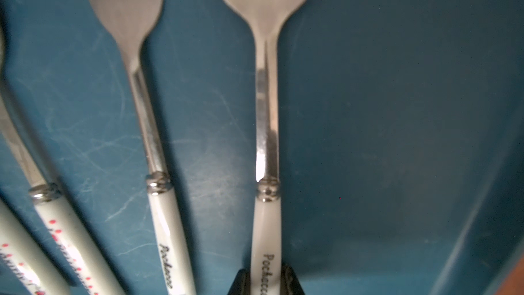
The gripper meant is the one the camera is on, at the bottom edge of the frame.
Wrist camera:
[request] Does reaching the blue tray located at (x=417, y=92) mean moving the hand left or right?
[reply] right
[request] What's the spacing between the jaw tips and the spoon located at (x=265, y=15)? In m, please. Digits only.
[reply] 0.099
